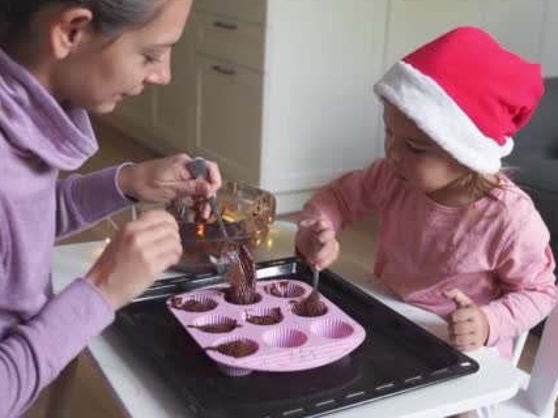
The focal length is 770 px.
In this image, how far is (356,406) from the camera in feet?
2.61

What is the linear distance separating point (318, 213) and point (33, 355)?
26.1 inches

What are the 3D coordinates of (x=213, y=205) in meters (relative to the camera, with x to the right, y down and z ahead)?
(-0.10, 0.00, 1.12)

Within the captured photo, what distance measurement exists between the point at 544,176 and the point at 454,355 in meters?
1.28

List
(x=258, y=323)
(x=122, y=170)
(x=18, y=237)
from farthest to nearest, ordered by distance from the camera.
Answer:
(x=122, y=170), (x=258, y=323), (x=18, y=237)

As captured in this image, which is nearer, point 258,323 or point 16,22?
point 16,22

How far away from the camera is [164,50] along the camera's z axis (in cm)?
83

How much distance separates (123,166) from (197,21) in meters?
2.21

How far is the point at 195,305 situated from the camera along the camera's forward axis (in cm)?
97

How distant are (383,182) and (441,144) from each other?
229 millimetres

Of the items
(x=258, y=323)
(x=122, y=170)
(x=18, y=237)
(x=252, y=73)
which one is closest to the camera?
(x=18, y=237)

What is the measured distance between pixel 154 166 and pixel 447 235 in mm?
468

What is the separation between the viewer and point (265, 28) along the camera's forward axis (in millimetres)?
2777

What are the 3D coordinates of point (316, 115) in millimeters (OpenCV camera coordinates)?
(148, -367, 3024)

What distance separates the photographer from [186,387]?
806mm

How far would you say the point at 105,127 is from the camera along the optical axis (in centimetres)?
434

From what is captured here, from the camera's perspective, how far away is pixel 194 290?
103 cm

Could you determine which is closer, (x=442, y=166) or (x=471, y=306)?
(x=471, y=306)

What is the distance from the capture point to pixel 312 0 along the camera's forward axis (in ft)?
9.32

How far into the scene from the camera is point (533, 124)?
2318 mm

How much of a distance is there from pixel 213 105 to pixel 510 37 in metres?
1.36

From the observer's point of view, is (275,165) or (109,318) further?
(275,165)

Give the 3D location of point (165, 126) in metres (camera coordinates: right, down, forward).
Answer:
(-0.55, -0.40, 3.70)
